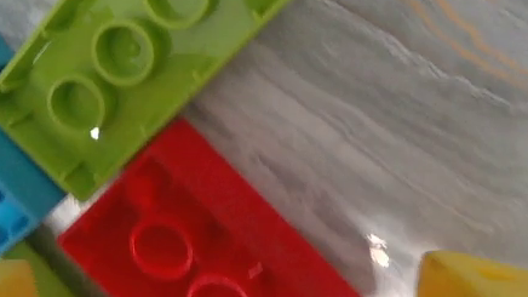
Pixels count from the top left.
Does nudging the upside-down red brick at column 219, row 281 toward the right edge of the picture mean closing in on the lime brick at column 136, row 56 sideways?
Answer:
No.
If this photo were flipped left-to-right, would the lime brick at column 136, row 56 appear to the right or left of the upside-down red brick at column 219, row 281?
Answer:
Right.
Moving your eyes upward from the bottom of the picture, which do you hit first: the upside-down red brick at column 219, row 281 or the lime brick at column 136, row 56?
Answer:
The upside-down red brick.
